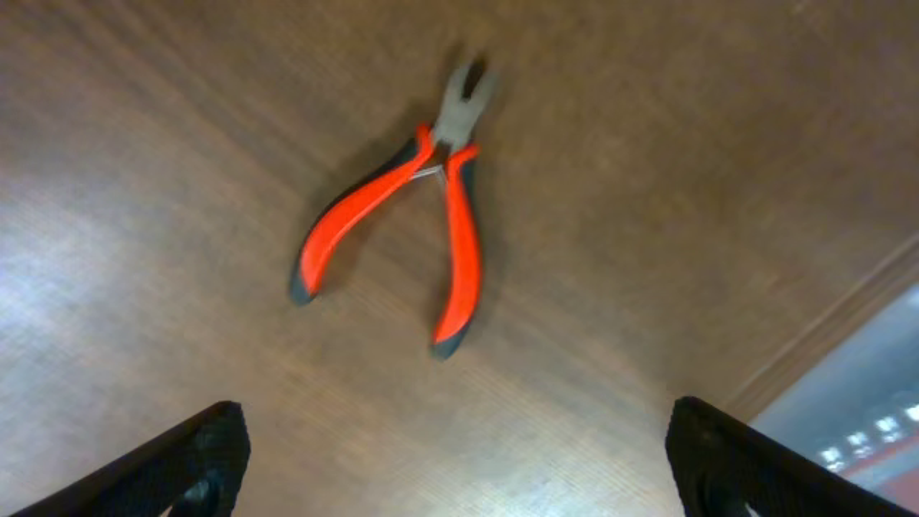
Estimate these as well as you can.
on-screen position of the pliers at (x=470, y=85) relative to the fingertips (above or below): above
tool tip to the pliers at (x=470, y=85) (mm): 128
